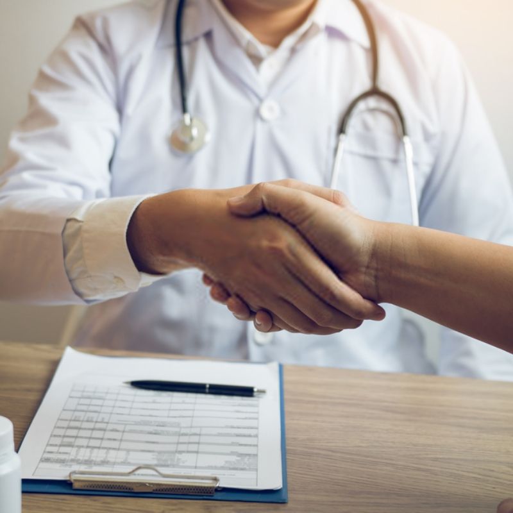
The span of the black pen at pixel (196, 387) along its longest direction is 132 millimetres.
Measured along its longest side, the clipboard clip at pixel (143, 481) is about 119 millimetres.
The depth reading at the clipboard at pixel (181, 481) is 854 millimetres.
